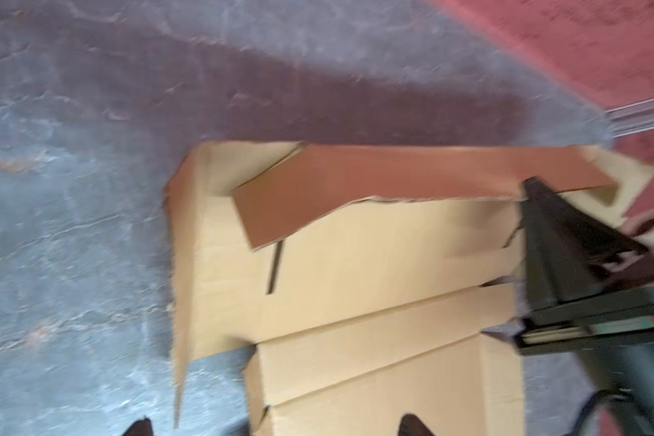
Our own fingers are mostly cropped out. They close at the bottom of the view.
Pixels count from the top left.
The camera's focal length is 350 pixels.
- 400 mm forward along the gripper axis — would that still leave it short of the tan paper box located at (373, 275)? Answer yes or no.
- No.
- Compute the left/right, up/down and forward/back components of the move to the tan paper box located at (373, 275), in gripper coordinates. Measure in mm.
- 83 mm to the right, then 70 mm down, then 185 mm forward.
